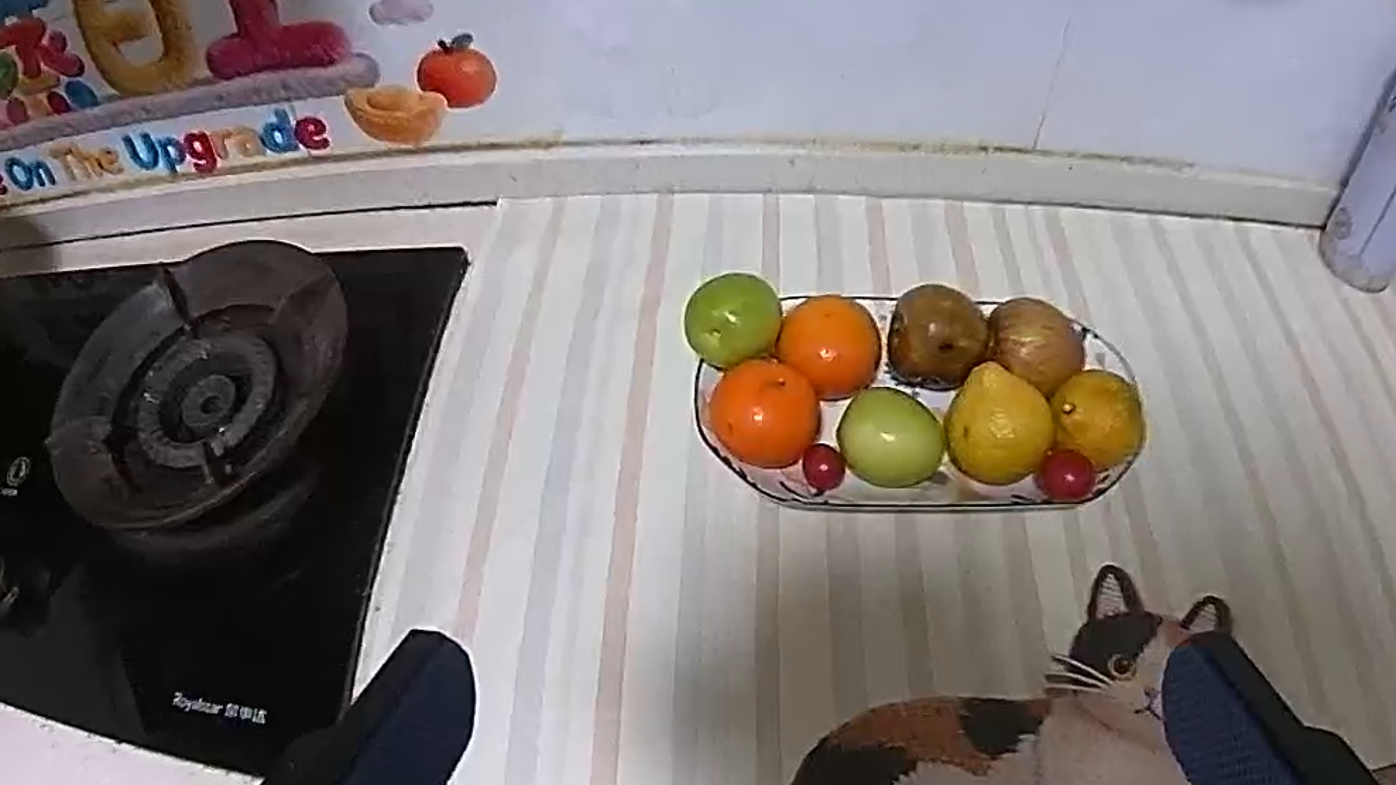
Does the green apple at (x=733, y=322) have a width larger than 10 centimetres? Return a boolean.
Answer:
false
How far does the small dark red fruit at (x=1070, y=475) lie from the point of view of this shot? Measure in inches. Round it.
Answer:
18 inches
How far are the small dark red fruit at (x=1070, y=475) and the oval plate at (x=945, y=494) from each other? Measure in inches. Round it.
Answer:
3 inches
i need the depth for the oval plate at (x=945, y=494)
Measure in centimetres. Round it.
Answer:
49 centimetres
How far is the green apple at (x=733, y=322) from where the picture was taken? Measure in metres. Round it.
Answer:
0.49 metres
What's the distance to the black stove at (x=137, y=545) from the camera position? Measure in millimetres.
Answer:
433 millimetres
